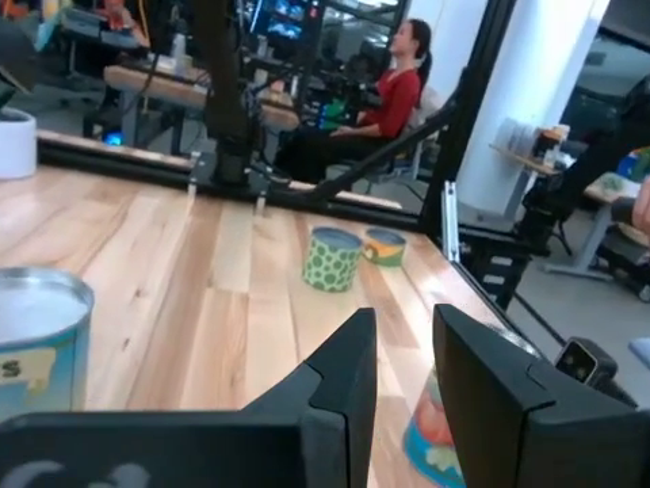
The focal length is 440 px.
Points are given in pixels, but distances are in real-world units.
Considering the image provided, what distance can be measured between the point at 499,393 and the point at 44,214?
592mm

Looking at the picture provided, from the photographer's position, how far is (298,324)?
0.444 metres

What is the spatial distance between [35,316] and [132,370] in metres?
0.131

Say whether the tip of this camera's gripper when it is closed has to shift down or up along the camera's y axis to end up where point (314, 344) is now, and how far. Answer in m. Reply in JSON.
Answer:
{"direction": "down", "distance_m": 0.076}

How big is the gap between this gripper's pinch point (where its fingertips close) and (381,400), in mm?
283

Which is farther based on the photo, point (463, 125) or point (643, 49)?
point (643, 49)

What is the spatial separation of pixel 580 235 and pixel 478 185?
0.958 m

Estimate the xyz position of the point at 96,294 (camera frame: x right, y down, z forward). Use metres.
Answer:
(-0.207, 0.047, 0.417)

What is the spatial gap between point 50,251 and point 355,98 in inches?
78.38

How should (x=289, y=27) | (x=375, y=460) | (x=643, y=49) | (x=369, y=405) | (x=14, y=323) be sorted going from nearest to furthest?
1. (x=369, y=405)
2. (x=14, y=323)
3. (x=375, y=460)
4. (x=289, y=27)
5. (x=643, y=49)

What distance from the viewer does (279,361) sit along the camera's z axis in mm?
386

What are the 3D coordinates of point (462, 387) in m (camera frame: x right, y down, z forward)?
(0.026, 0.027, 0.080)

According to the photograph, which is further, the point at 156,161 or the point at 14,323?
the point at 156,161

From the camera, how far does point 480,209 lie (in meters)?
3.684

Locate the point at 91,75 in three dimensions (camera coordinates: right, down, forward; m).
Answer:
(-1.631, -1.183, 3.220)

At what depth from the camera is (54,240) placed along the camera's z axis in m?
0.488

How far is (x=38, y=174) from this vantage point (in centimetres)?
64.3

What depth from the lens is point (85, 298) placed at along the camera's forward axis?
0.243 meters

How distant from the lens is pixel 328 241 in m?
0.518

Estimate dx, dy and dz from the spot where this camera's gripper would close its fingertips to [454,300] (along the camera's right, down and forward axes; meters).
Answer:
(0.155, 0.056, 0.471)

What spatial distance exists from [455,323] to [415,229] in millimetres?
743

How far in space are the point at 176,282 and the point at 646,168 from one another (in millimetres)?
3840

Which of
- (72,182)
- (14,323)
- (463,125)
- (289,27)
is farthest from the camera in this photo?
(289,27)

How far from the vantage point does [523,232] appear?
89.6 cm

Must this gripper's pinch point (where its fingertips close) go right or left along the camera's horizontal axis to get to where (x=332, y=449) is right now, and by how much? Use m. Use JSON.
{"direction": "left", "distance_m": 0.019}

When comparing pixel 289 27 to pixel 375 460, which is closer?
pixel 375 460

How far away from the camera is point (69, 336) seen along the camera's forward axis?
0.719 ft
